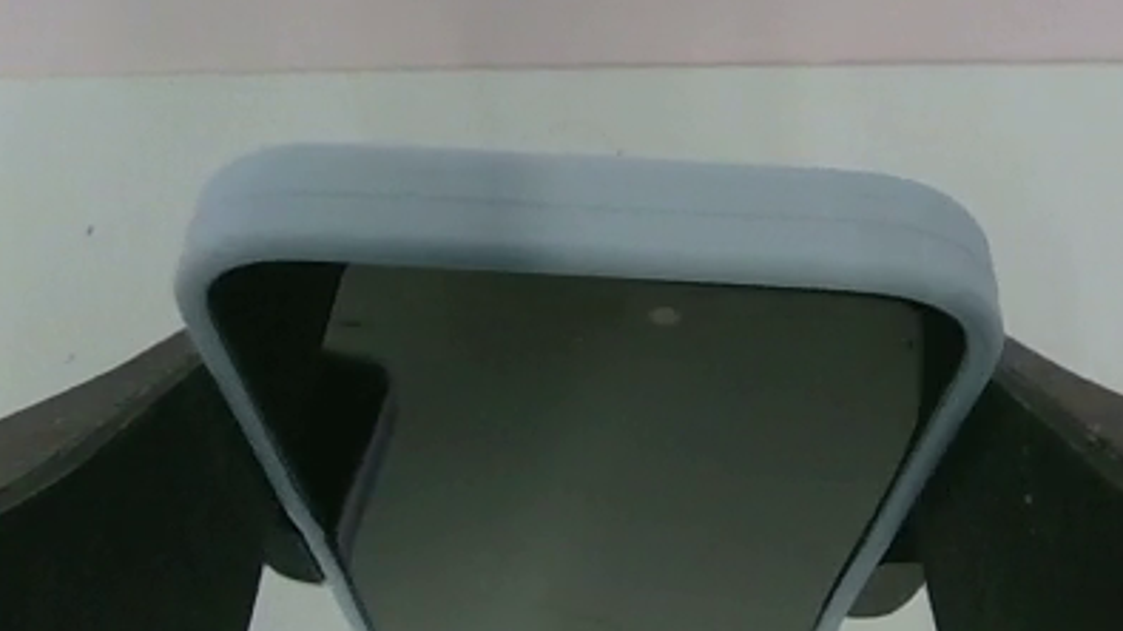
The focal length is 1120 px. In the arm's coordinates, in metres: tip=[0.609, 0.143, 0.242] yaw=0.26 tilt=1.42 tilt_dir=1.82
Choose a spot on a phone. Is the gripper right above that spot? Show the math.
Phone: at (626, 478)
Spot straight below the gripper: (548, 608)
Gap right in the image ≈ 0.004 m
Gap up in the image ≈ -0.024 m (as if seen from straight overhead; perspective puts the point's pixel above the landing spot)
Image right, in the arm's axes = (cos(yaw), sin(yaw)) = (cos(0.26), sin(0.26)) = (0.966, 0.257)
Image up, in the arm's axes = (-sin(yaw), cos(yaw)) = (-0.257, 0.966)
Move = gap right * image right + gap up * image up = 0.004 * (0.966, 0.257) + (-0.024) * (-0.257, 0.966) = (0.010, -0.022) m
Goal = tip + move = (0.609, 0.143) + (0.010, -0.022) = (0.619, 0.121) m
Distance to move = sqrt(0.010^2 + (-0.022)^2) = 0.024 m
Lined up (within 0.02 m)? 0.024 >= 0.02, so no
